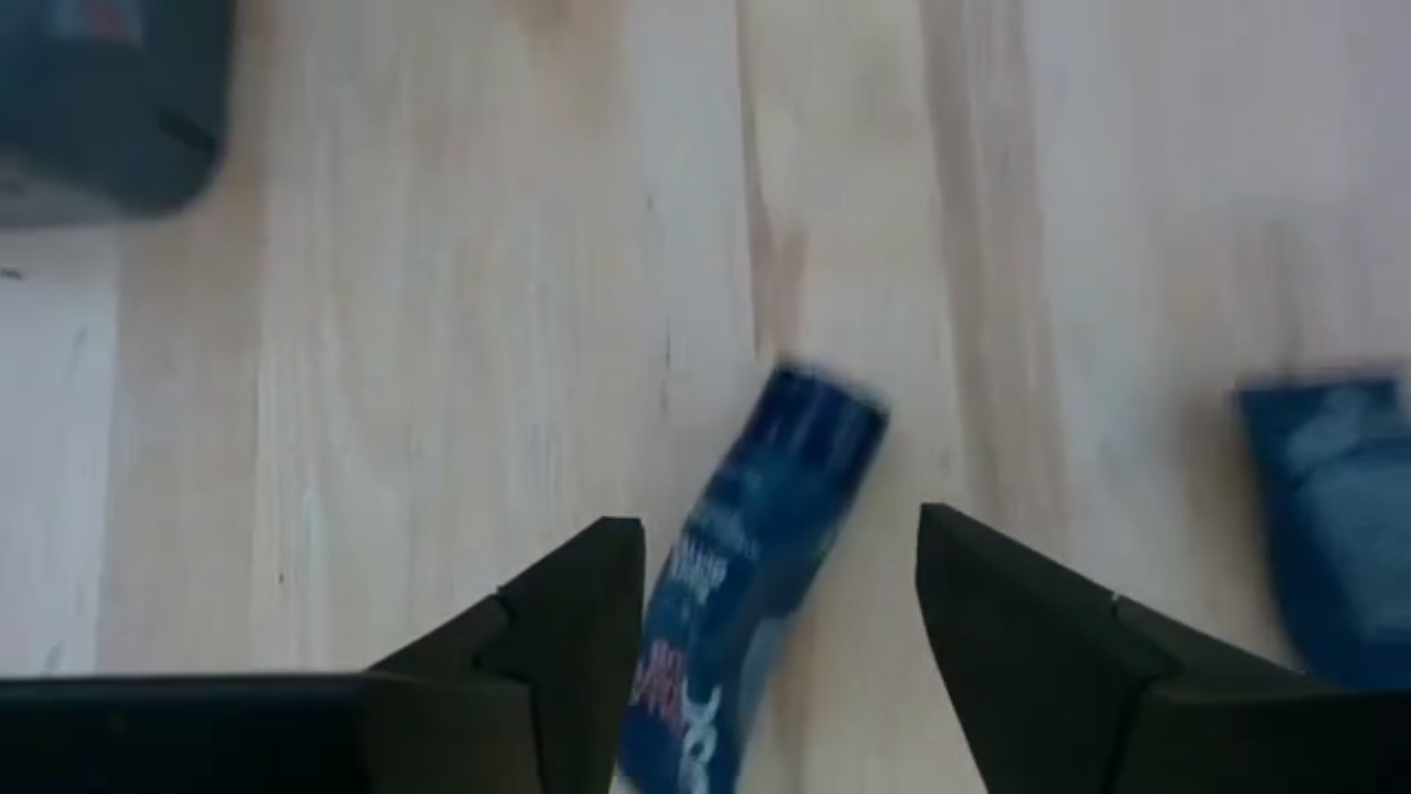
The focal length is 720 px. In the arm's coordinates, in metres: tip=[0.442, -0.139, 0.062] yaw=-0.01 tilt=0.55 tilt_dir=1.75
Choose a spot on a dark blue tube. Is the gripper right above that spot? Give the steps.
Dark blue tube: at (750, 578)
Where the gripper would land: (782, 533)
Error right in the image ~ -0.007 m
Error up in the image ~ -0.009 m
Image right, in the arm's axes = (cos(yaw), sin(yaw)) = (cos(-0.01), sin(-0.01)) = (1.000, -0.010)
Image up, in the arm's axes = (-sin(yaw), cos(yaw)) = (0.010, 1.000)
Move = error right * image right + error up * image up = -0.007 * (1.000, -0.010) + (-0.009) * (0.010, 1.000) = (-0.007, -0.009) m
Goal = tip + move = (0.442, -0.139) + (-0.007, -0.009) = (0.435, -0.148) m
Distance to move = sqrt((-0.007)**2 + (-0.009)**2) = 0.011 m
Lined up (within 0.02 m)? 0.011 < 0.02, so yes
